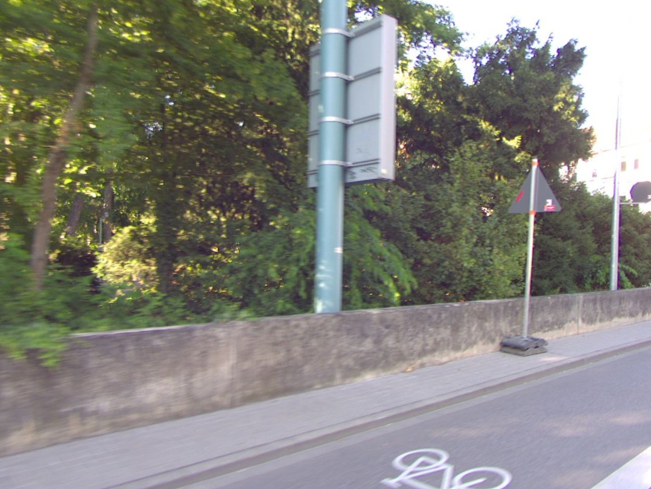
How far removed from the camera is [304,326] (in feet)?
17.8

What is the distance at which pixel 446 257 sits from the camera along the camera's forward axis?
9.68 meters

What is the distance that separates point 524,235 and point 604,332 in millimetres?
2399

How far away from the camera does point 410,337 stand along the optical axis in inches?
265

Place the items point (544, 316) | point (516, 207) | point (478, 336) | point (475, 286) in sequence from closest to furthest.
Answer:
point (478, 336) < point (516, 207) < point (544, 316) < point (475, 286)

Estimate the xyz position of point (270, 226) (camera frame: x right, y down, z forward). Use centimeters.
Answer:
(-101, -31, 927)

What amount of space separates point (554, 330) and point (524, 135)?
18.4ft

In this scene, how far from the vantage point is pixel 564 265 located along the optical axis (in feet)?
43.8

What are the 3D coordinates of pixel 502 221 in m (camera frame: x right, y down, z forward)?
(3.53, -0.44, 10.71)

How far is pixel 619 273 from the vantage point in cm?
1453

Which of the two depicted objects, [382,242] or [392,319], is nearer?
[392,319]

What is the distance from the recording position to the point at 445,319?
7.32 metres

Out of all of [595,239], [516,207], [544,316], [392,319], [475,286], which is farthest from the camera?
[595,239]

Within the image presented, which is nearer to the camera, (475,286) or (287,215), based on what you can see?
(287,215)

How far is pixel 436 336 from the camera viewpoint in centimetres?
719

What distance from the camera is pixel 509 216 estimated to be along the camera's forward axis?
426 inches

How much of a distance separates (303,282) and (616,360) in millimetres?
5051

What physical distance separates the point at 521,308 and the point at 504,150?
13.1 feet

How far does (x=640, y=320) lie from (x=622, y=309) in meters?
1.37

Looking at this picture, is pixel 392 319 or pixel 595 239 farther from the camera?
pixel 595 239

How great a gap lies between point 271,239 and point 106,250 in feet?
19.5

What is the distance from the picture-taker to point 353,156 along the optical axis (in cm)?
655

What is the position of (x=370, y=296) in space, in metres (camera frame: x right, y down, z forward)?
(0.79, 0.90, 9.21)
